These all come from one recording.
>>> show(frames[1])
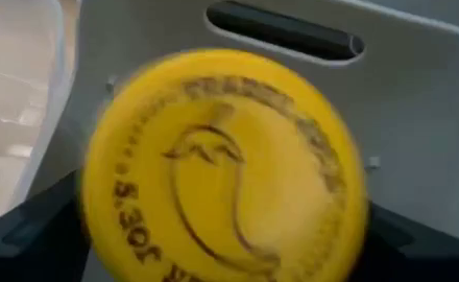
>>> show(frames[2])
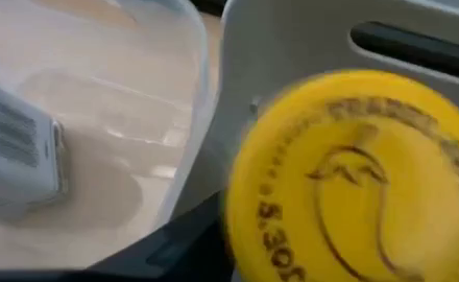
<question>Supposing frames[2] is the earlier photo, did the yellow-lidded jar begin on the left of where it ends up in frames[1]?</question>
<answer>No</answer>
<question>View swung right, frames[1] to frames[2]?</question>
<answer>No</answer>
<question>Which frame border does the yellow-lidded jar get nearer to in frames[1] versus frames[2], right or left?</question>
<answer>Left</answer>
